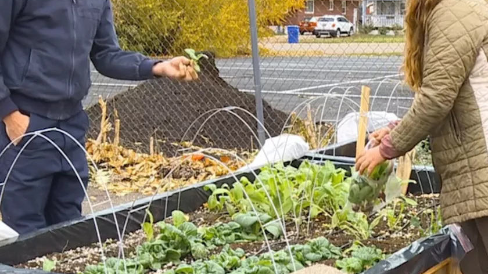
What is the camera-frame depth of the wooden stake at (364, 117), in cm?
324.0
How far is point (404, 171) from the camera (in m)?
3.549
